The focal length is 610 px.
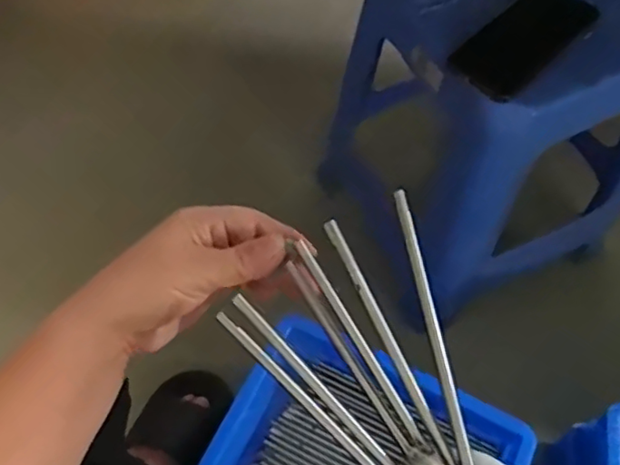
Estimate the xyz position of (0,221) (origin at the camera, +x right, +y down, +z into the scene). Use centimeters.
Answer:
(-74.8, -2.7, 145.0)

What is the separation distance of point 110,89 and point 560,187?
1062mm

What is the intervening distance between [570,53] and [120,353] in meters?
0.51

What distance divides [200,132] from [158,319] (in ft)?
4.26

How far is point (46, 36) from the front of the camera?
1.40m

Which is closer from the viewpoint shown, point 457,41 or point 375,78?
point 457,41

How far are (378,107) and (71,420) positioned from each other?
748 millimetres

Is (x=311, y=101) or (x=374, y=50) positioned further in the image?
(x=311, y=101)

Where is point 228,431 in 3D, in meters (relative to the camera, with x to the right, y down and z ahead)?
(-0.090, 0.218, 0.657)

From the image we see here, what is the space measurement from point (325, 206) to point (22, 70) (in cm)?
84.8

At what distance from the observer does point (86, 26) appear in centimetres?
141.8

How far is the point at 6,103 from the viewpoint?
55.88 inches

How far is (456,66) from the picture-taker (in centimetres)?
61.5

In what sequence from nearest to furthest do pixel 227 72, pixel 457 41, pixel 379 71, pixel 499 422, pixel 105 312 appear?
1. pixel 105 312
2. pixel 457 41
3. pixel 499 422
4. pixel 379 71
5. pixel 227 72

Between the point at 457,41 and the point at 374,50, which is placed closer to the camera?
the point at 457,41

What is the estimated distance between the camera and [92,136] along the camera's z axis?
1.53 m

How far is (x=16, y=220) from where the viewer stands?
147.0 cm

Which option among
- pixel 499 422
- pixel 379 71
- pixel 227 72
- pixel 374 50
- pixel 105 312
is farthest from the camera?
pixel 227 72

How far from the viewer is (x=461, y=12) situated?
2.126 feet

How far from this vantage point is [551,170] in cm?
102.3

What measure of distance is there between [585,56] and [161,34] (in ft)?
3.62

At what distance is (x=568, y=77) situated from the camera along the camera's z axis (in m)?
0.60

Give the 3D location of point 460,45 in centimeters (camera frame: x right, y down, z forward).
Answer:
(14.8, -18.4, 61.9)
